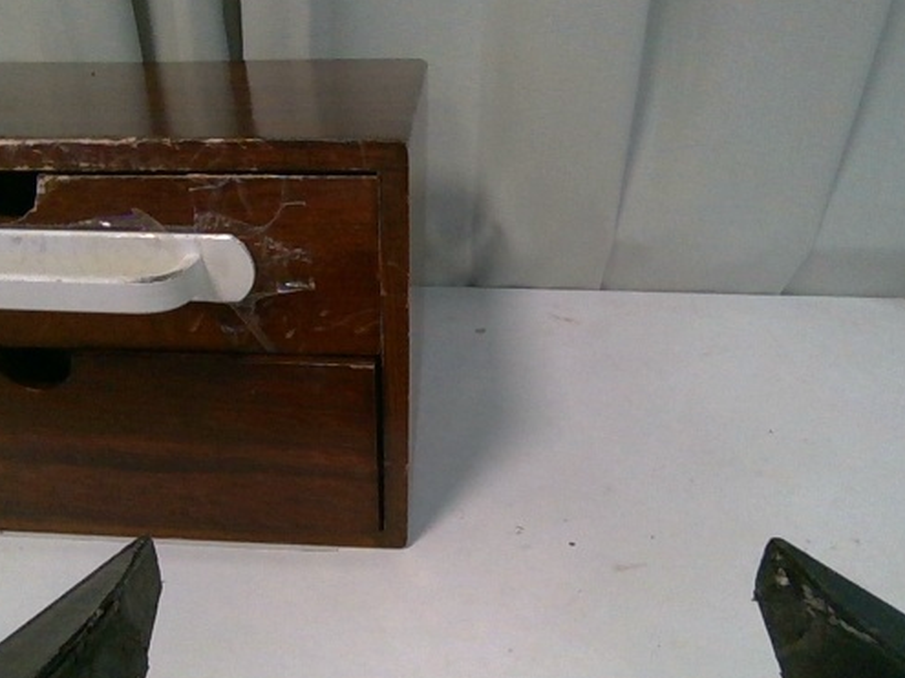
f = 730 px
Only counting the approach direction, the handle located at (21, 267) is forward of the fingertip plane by 22 cm.
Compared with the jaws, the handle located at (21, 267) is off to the left.
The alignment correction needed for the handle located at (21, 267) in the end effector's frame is 16 cm to the left and 4 cm down.
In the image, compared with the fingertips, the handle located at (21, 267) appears higher.
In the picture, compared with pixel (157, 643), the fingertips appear higher.
